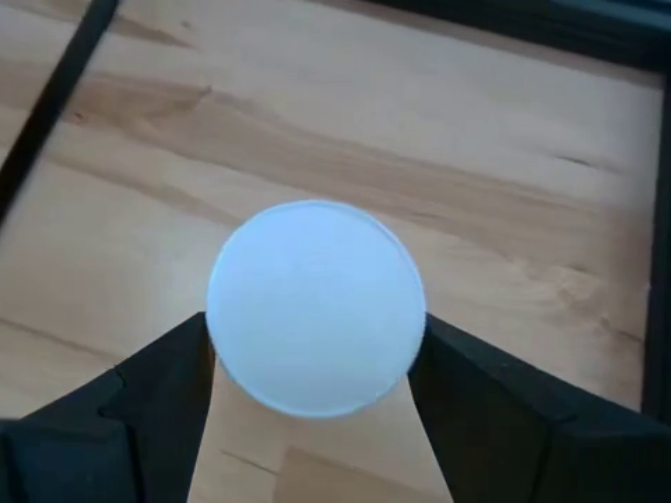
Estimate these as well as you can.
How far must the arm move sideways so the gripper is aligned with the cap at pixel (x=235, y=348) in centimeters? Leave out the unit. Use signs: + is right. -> -1.7
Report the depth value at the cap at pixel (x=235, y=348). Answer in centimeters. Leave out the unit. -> 8.4
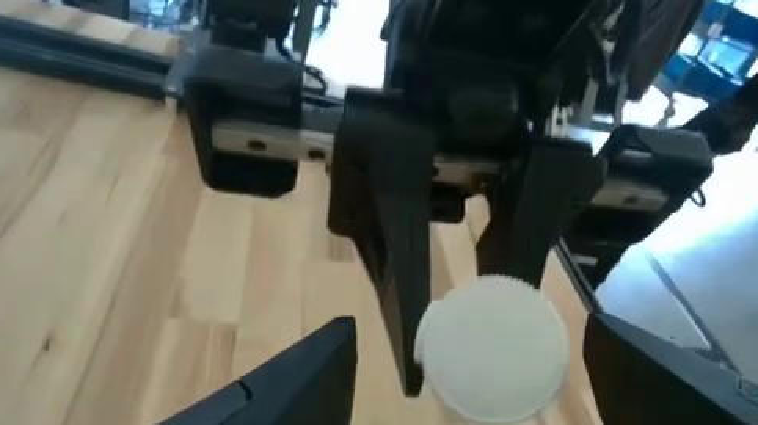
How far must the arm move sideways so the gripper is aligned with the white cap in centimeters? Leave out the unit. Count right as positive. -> 0.1
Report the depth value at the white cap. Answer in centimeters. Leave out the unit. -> 8.6
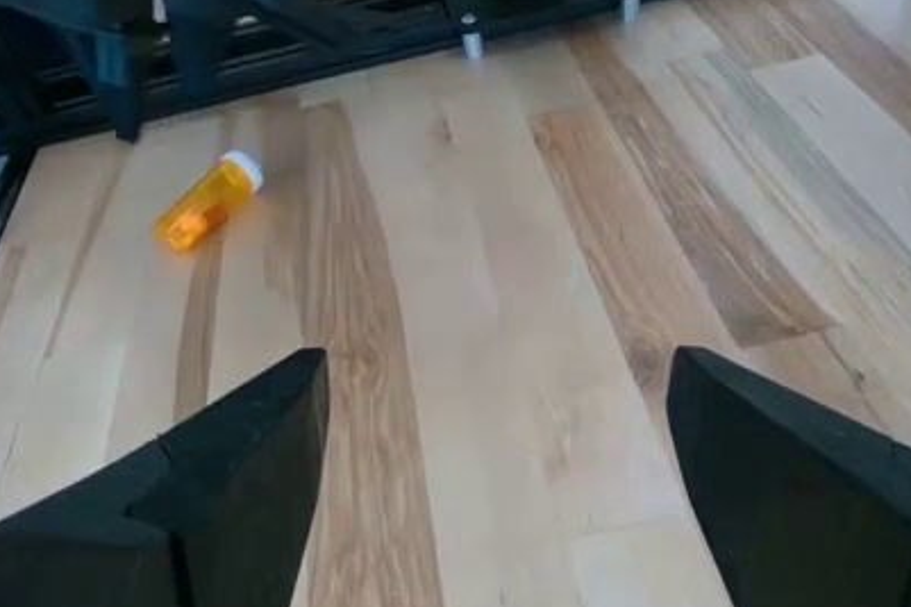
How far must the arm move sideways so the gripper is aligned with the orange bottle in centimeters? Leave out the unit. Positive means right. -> -13.4
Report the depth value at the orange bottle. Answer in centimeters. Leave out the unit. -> 40.8
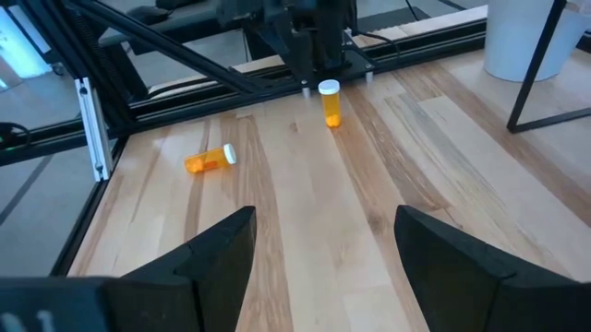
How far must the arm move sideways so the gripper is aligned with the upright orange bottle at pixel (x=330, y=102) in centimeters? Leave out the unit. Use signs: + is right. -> 2.9
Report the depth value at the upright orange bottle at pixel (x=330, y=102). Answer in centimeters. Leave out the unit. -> 39.8
